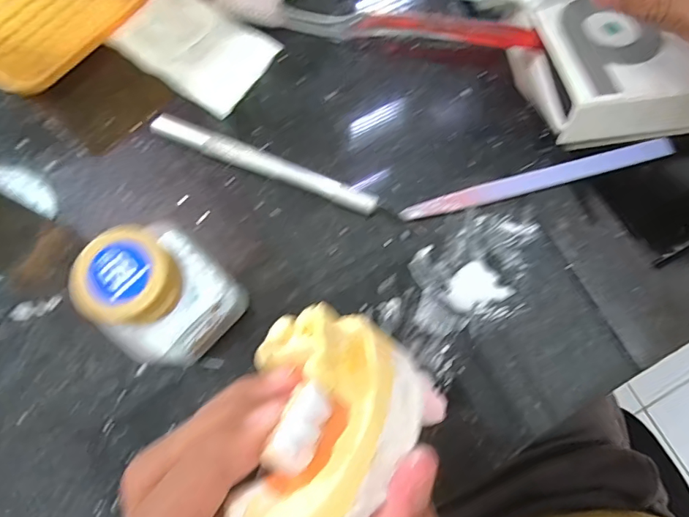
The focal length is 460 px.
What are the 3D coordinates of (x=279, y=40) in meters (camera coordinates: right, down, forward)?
(-0.034, -0.116, 0.243)

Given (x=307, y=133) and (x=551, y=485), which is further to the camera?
(x=551, y=485)

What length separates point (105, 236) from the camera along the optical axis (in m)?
0.144

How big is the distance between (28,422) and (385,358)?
6.64 inches

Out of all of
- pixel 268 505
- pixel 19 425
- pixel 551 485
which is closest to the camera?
pixel 268 505

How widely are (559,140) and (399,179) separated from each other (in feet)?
0.274

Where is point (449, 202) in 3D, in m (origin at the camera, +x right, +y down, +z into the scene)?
(0.050, -0.027, 0.220)

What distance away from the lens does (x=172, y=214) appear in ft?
0.723

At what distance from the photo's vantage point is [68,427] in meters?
0.197

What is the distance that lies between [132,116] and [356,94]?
0.115 m

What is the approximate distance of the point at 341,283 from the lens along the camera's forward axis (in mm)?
214

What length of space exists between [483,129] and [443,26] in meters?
0.058

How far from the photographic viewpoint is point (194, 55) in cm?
24.1

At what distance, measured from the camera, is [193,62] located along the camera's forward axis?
0.239 m

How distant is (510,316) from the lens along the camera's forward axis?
0.211 meters

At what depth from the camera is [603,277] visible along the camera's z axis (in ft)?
0.704

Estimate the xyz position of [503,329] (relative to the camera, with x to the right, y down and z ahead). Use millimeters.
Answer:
(73, 32, 210)

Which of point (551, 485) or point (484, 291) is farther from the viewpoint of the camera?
point (551, 485)

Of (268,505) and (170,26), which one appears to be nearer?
(268,505)

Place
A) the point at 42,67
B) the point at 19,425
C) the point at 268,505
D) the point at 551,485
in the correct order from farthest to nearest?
the point at 551,485
the point at 42,67
the point at 19,425
the point at 268,505

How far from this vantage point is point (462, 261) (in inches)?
8.55

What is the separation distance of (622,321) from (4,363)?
0.277 meters

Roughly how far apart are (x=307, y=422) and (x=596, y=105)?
0.646 feet
